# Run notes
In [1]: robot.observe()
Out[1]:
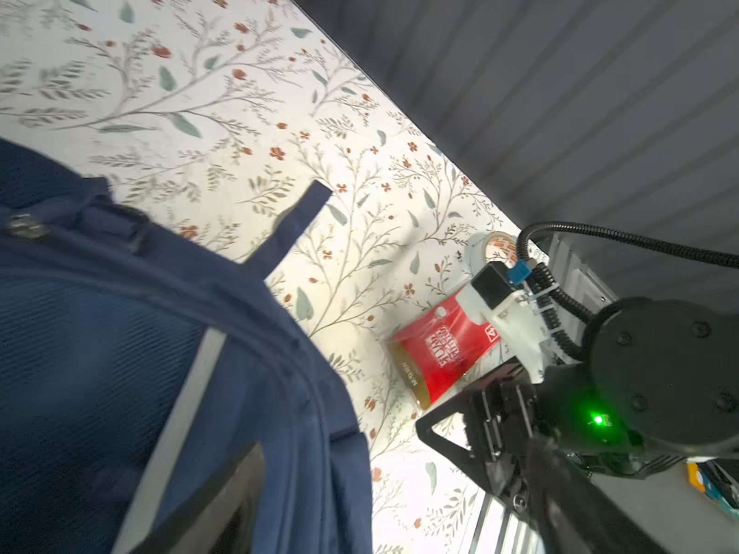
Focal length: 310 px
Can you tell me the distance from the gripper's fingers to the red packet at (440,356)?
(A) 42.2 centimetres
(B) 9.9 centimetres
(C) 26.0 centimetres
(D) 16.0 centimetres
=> C
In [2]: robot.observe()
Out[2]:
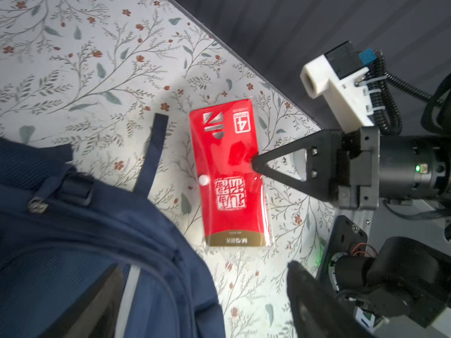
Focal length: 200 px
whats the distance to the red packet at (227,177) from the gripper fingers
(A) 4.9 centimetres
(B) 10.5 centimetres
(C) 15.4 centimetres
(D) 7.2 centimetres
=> C
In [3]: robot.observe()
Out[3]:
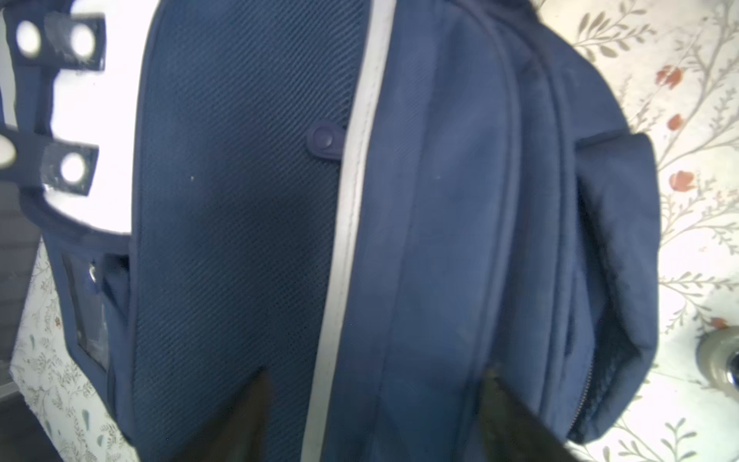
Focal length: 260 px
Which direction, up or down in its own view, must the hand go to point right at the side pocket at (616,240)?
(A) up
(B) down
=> A
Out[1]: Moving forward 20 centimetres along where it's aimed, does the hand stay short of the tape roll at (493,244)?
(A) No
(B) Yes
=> B
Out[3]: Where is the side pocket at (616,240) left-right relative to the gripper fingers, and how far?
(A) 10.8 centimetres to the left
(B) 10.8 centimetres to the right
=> B
